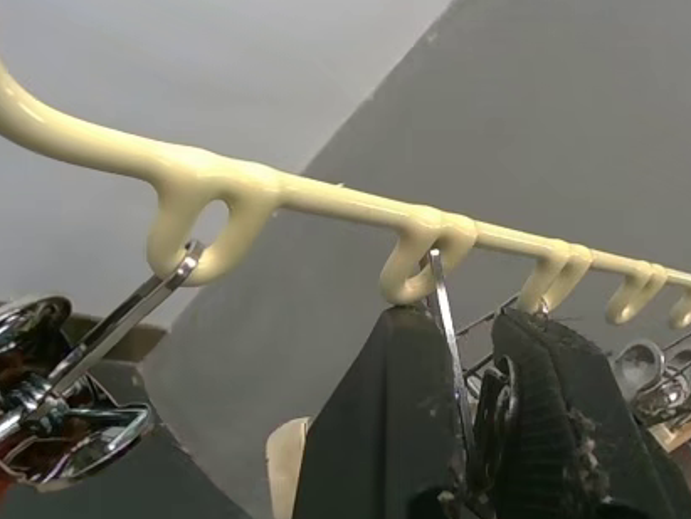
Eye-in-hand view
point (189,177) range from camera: 3 inches
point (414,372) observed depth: 3 inches
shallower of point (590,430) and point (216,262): point (590,430)
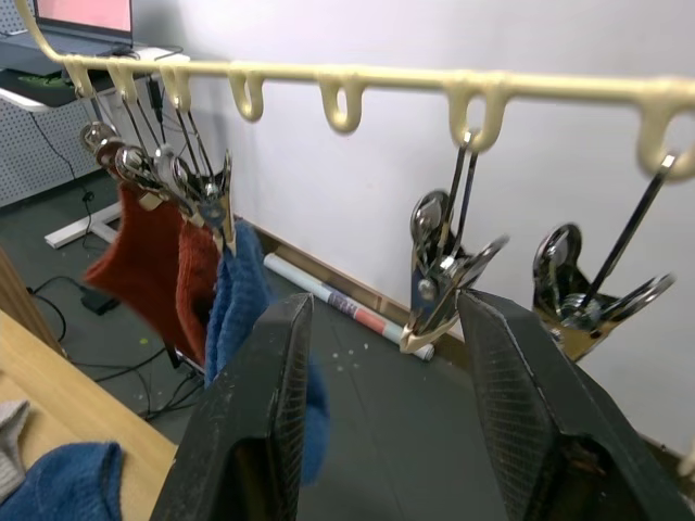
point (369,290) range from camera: 52 inches
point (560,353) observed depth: 3 inches
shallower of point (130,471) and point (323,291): point (130,471)
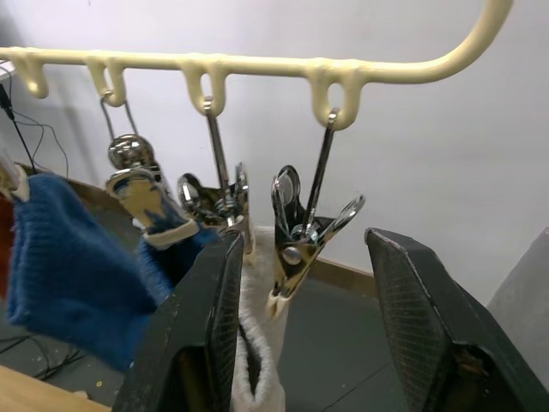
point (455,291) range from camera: 3 inches
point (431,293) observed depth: 3 inches
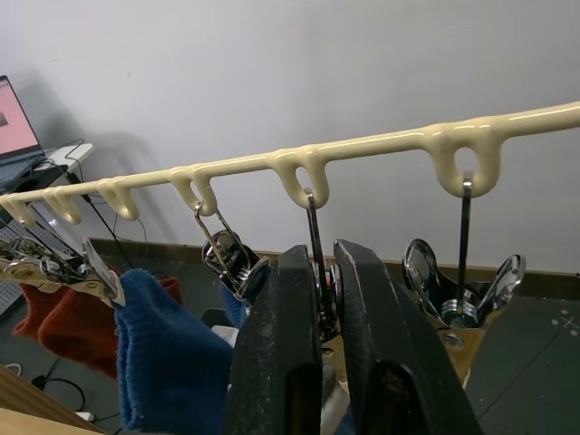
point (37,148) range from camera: 43 inches
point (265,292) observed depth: 3 inches
